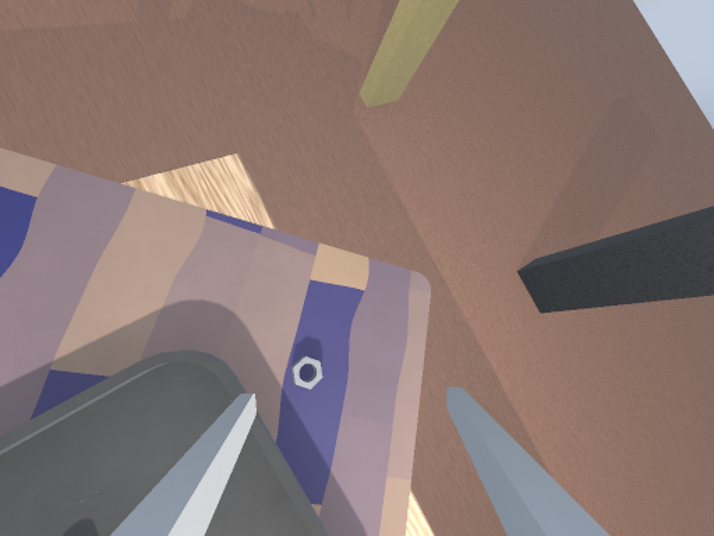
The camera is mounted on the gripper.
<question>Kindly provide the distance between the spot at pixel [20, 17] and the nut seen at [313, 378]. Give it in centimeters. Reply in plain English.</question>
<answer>The distance is about 169.5 cm.</answer>
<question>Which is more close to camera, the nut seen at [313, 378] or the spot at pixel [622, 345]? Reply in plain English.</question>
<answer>The nearer one is the nut seen at [313, 378].</answer>
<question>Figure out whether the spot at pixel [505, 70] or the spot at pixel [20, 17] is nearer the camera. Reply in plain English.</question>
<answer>Going with the spot at pixel [20, 17].</answer>
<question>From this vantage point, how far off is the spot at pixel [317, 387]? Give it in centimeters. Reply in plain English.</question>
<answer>21.6 cm from the camera.</answer>
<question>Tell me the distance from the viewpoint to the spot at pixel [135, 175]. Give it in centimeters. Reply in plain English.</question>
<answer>103.7 cm.</answer>
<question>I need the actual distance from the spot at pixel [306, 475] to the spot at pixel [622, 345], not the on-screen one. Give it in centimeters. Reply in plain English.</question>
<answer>Roughly 213.4 cm.</answer>
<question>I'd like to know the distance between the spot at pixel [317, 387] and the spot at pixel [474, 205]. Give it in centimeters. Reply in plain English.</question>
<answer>Best guess: 152.5 cm.</answer>
